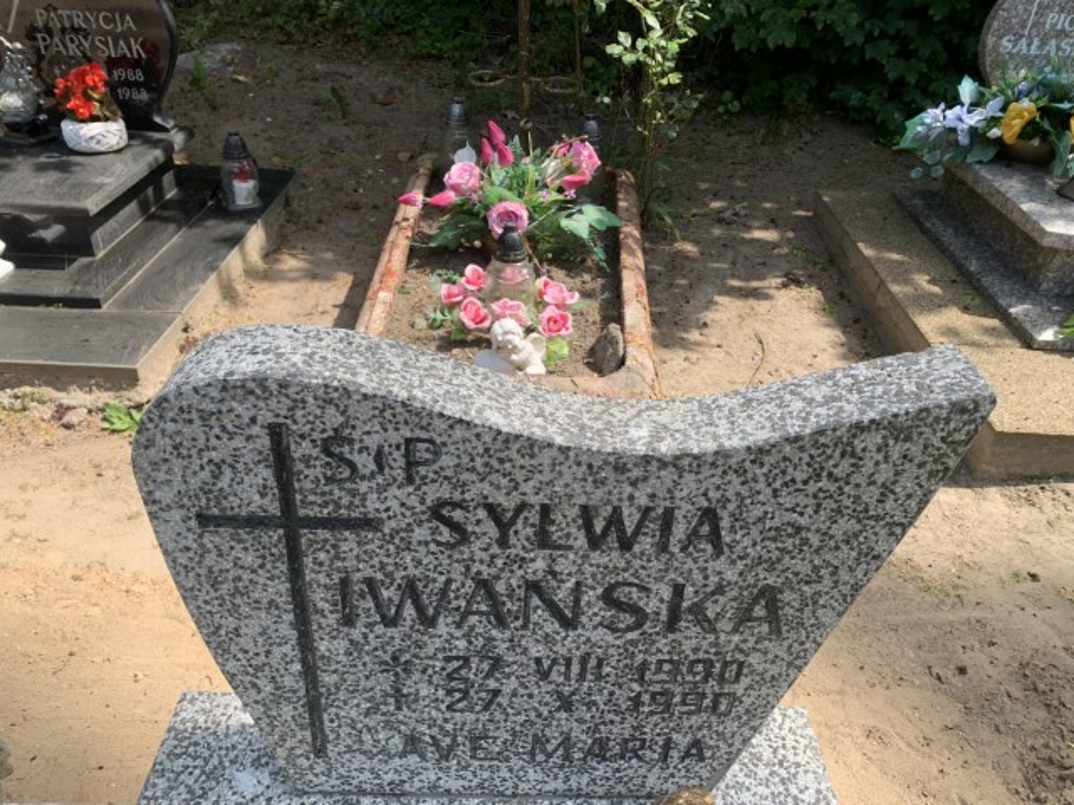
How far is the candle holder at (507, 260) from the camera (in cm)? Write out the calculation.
Edges: (511, 223), (510, 299)
Physical size: about 20.8 cm
Apparent size = sqrt((511 - 510)^2 + (299 - 223)^2) = 76 px
Focal length: about 810 px
Depth = focal length * physical size / apparent size = 810 * 20.8 / 76 = 221.7 cm
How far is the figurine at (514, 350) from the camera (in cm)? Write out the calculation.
Edges: (473, 356), (545, 356)
Physical size: about 17.9 cm
Apparent size = 545 - 473 = 72 px
Depth = focal length * physical size / apparent size = 810 * 17.9 / 72 = 201.4 cm
